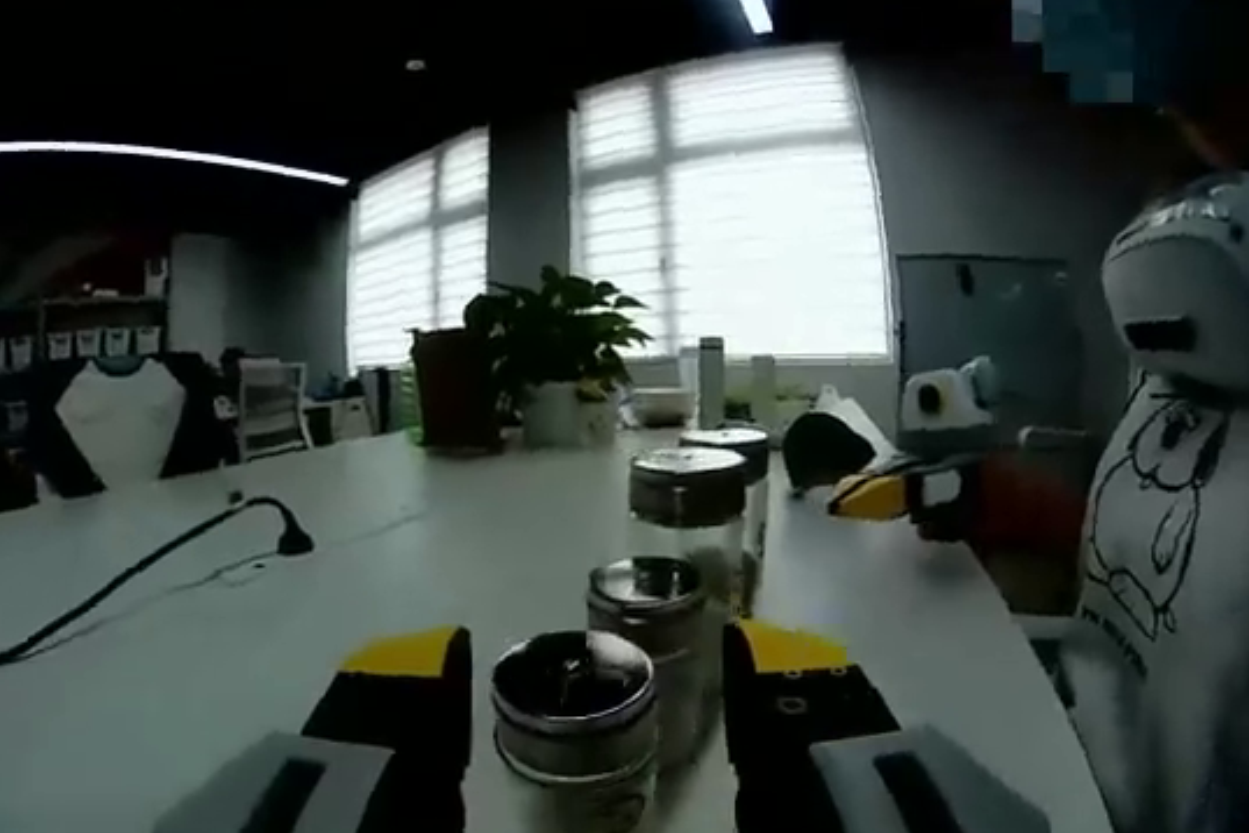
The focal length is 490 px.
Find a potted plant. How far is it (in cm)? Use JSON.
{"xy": [552, 338], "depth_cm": 98.3}
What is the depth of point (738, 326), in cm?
243.3
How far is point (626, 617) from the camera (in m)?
0.158
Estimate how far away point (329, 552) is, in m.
0.407
